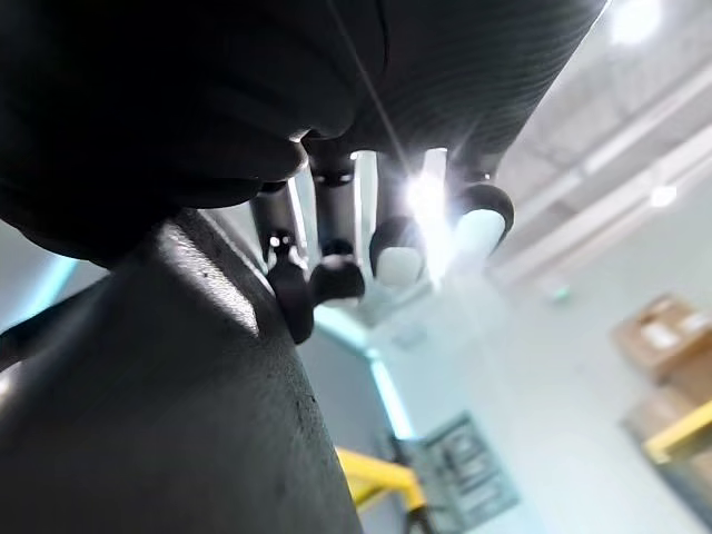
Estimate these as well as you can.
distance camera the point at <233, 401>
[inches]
approx. 1.9 inches
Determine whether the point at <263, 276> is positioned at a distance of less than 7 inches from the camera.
yep
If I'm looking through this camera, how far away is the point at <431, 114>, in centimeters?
approx. 7.6 centimeters
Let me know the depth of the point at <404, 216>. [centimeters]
approx. 11.1 centimeters
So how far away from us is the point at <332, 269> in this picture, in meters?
approx. 0.124 meters
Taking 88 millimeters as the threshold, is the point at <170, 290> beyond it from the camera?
nope
